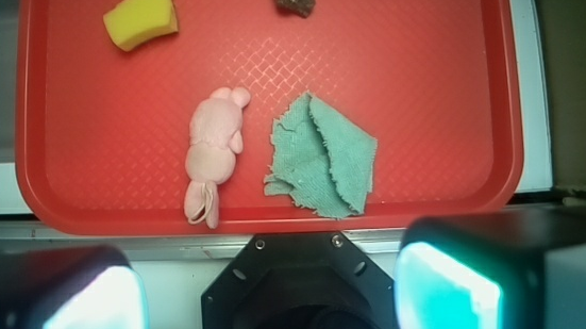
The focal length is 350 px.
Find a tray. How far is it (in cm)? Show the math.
Location: (68, 150)
Opposite edges: (18, 59), (514, 59)
Size in pixels = 514 - 18 = 496 px
Actual size ≈ 41.2 cm
Distance from the camera = focal length × actual size / size in pixels = 350 × 41.2 / 496 = 29.1 cm
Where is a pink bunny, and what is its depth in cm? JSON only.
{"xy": [211, 157], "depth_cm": 24.7}
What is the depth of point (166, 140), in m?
0.28
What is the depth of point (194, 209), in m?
0.25
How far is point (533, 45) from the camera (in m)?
0.32
